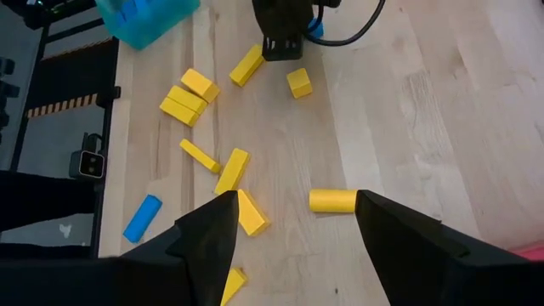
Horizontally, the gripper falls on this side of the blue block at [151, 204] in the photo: right
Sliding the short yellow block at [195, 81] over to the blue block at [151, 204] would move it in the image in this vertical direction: down.
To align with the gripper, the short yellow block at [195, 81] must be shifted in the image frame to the right.
